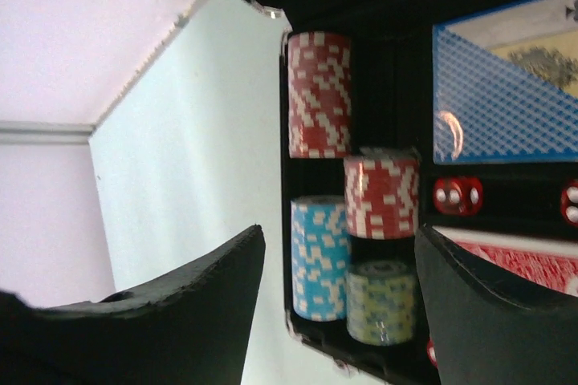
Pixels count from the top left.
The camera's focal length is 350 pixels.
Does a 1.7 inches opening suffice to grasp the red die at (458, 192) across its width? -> Yes
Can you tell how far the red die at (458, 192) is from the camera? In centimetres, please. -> It's roughly 16.1 centimetres from the lens.
